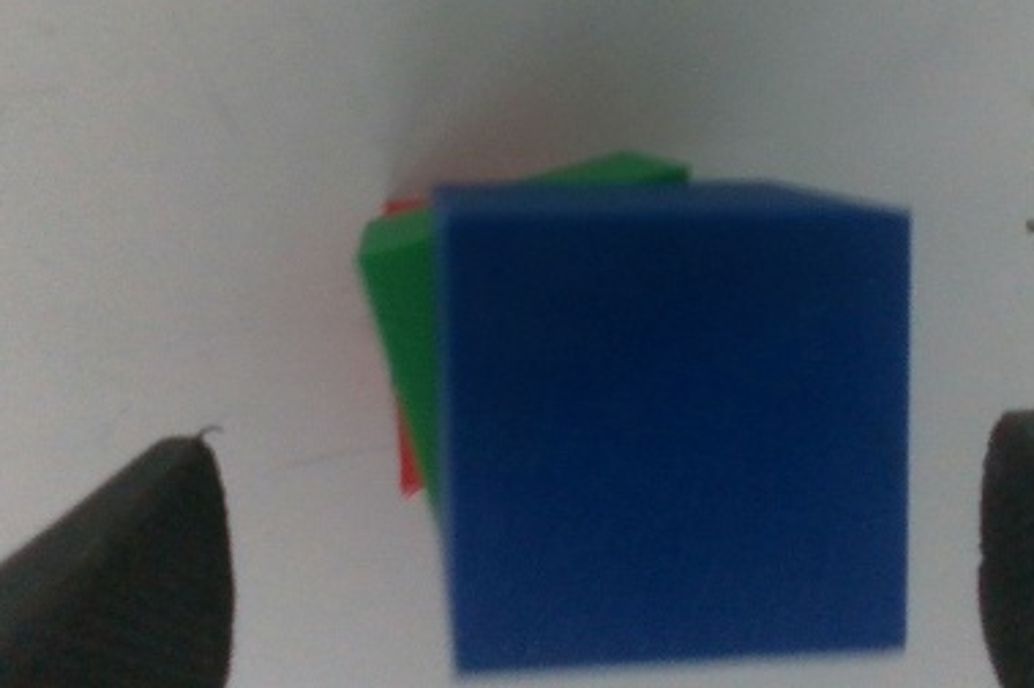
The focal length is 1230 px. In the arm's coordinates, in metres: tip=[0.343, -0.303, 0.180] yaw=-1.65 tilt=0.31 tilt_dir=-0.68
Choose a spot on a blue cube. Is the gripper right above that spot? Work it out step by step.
Blue cube: at (672, 318)
Going straight down, the gripper lands at: (580, 471)
Offset right in the picture ≈ 0.011 m
Offset up in the picture ≈ 0.016 m
Picture right, in the arm's axes = (cos(yaw), sin(yaw)) = (cos(-1.65), sin(-1.65)) = (-0.079, -0.997)
Picture up, in the arm's axes = (-sin(yaw), cos(yaw)) = (0.997, -0.079)
Move = offset right * picture right + offset up * picture up = 0.011 * (-0.079, -0.997) + 0.016 * (0.997, -0.079) = (0.015, -0.012) m
Goal = tip + move = (0.343, -0.303) + (0.015, -0.012) = (0.358, -0.315) m
Distance to move = sqrt(0.015^2 + (-0.012)^2) = 0.019 m
Lined up (within 0.02 m)? 0.019 < 0.02, so yes
